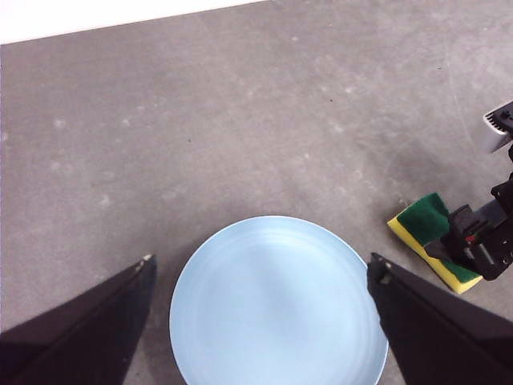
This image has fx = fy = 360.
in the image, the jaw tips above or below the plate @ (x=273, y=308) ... Above.
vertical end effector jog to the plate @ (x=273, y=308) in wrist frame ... Down by 16.1 centimeters.
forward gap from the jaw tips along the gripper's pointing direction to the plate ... 18.2 centimeters.
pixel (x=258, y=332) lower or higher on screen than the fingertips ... Lower.
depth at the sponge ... 40.1 centimeters.
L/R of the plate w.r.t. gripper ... Right.
